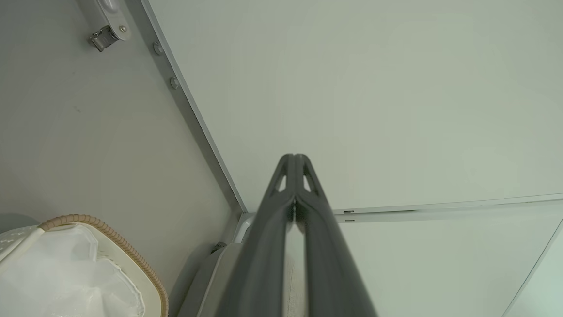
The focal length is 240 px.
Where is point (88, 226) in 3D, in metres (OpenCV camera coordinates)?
(-0.265, 0.094, 0.327)

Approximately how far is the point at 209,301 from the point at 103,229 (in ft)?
1.15

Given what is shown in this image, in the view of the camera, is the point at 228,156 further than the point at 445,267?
No

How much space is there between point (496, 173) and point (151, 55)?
103.6 centimetres

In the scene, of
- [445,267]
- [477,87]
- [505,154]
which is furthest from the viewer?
[445,267]

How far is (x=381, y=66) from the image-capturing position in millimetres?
533

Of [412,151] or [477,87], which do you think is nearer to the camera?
[477,87]

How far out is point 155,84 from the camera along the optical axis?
2.083ft

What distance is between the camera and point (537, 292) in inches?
37.86

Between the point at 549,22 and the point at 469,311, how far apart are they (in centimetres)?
134.3

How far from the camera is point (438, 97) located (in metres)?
0.55

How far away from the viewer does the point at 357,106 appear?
606mm

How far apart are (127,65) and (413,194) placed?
89.2cm

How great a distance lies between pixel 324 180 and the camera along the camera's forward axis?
0.78m

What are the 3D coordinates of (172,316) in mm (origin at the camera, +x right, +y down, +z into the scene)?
(-277, 401, 611)

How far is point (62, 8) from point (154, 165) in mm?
365

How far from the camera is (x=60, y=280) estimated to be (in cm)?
35.0

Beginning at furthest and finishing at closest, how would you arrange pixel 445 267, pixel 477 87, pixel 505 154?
pixel 445 267
pixel 505 154
pixel 477 87

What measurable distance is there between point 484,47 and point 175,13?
0.68 meters

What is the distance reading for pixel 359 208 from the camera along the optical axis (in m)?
0.84

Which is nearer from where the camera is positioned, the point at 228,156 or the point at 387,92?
the point at 387,92

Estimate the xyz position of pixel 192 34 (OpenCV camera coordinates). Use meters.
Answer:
(-0.211, -0.296, 0.555)

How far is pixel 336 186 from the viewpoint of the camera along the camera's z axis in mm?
789
